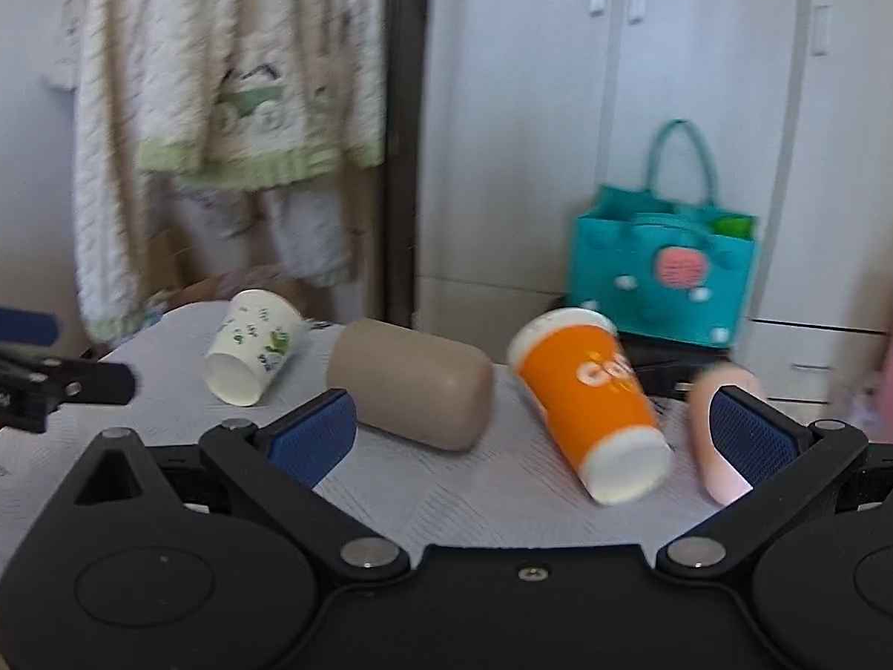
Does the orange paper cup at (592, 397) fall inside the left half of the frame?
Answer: no
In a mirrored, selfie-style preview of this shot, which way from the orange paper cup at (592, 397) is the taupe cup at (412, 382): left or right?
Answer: right
